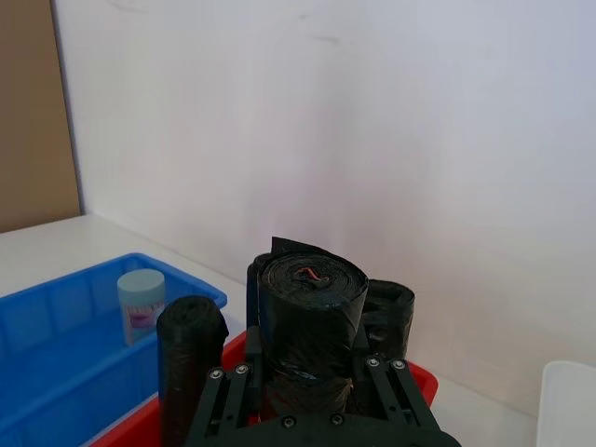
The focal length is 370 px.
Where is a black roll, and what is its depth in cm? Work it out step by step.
Location: (311, 291)
Endpoints: (260, 323), (353, 339)
Size in pixels = √((353 - 260)² + (339 - 323)²) = 94 px
Physical size ≈ 3.8 cm
Distance = focal length × physical size / size in pixels = 370 × 3.8 / 94 = 15.0 cm
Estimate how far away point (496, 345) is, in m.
0.38
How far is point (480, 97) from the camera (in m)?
0.33
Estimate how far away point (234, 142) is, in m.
0.51
